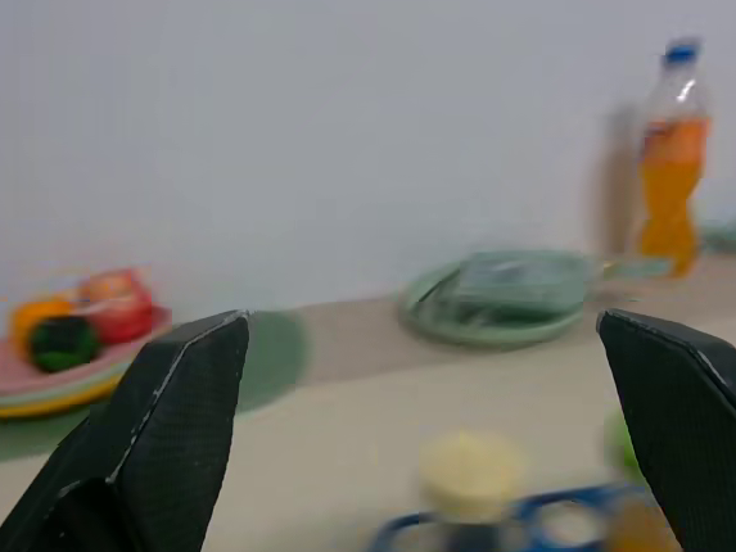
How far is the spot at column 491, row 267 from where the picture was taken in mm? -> 547 mm
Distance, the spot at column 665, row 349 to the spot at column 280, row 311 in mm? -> 553 mm
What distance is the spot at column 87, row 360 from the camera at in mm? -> 477 mm
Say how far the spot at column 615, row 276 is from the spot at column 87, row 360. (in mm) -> 527 mm
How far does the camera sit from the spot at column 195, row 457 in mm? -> 74 mm
